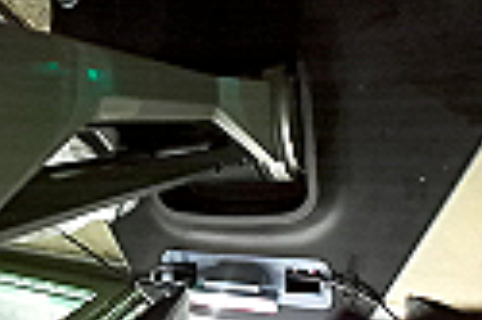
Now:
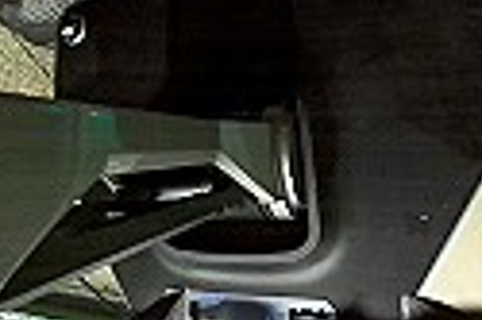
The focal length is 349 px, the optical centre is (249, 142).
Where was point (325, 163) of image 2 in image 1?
[325, 126]
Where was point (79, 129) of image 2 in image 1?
[71, 64]
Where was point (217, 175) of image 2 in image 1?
[216, 133]
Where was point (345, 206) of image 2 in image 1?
[343, 169]
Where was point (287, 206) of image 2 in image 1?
[286, 169]
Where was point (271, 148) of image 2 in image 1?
[271, 108]
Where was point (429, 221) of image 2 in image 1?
[428, 183]
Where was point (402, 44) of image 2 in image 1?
[408, 3]
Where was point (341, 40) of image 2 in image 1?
out of view
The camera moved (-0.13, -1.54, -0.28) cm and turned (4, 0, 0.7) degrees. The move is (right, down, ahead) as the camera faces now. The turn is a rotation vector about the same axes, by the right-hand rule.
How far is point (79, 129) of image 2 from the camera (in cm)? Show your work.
Same point in image 1: (71, 64)
Lens distortion: small
Corrected for the turn = (71, 64) rotated by (-4, 0, -0.7) degrees = (72, 91)
Shift in y = 91 − 129 = -38 px
Pixels from centre = 91 − 142 = -51 px
Depth = (focal length × move down − pixels from centre × move ahead) / shift = (349 × (-1.54) − (-51) × (-0.28)) / (-38) = (-537.46 − 14.28) / (-38) = -551.74 / (-38) = 14.5 cm
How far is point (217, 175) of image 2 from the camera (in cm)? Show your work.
Same point in image 1: (216, 133)
Lens distortion: small
Corrected for the turn = (216, 133) rotated by (-4, 0, -0.7) degrees = (216, 158)
Shift in y = 158 − 175 = -17 px
Pixels from centre = 158 − 142 = 16 px
Depth = (focal length × move down − pixels from centre × move ahead) / shift = (349 × (-1.54) − 16 × (-0.28)) / (-17) = (-537.46 − (-4.48)) / (-17) = -532.98 / (-17) = 31.4 cm
